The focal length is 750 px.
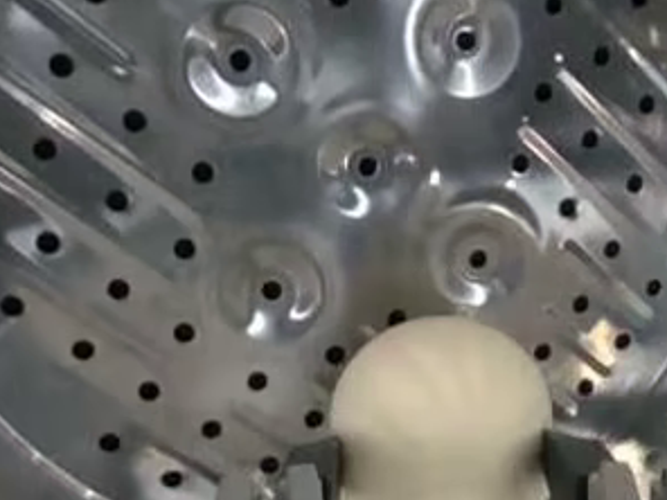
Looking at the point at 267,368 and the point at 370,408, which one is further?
the point at 267,368

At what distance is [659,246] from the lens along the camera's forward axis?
0.26 m

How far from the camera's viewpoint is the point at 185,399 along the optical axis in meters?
0.25

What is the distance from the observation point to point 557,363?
263 millimetres

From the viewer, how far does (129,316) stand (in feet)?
0.80

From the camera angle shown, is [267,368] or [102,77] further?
[267,368]

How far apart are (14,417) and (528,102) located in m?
0.19

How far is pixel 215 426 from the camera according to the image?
260 millimetres

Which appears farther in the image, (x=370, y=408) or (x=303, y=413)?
(x=303, y=413)

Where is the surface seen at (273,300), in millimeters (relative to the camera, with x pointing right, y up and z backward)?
(-19, -17, -249)

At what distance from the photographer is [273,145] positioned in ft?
0.78

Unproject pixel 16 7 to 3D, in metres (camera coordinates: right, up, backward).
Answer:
(-0.088, 0.068, -0.221)

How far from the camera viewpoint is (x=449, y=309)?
0.26 meters

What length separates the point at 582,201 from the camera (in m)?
0.26

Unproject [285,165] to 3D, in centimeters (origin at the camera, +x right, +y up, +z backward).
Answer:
(-1.5, 2.6, -24.0)

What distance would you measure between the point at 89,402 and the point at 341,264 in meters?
0.09

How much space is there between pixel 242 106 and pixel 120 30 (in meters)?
0.04

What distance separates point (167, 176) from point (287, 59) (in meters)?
0.05

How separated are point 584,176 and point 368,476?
12.6 cm

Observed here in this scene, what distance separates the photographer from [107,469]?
25.0 cm

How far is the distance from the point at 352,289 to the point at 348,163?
1.64 inches
